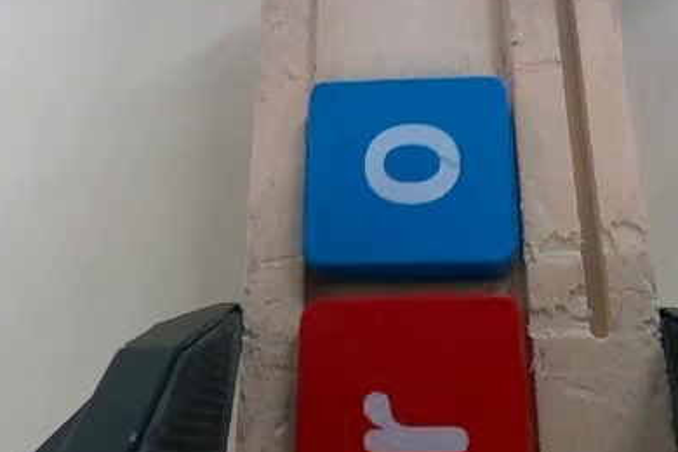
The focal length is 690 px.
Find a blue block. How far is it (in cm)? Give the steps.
Pixel: (412, 197)
Endpoints: (306, 177), (515, 177)
Size in the image = 515 - 306 = 209 px
True size ≈ 3.1 cm
Depth = focal length * true size / size in the image = 690 * 3.1 / 209 = 10.2 cm
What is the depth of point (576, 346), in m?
0.10
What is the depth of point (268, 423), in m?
0.10
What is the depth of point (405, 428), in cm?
8.9
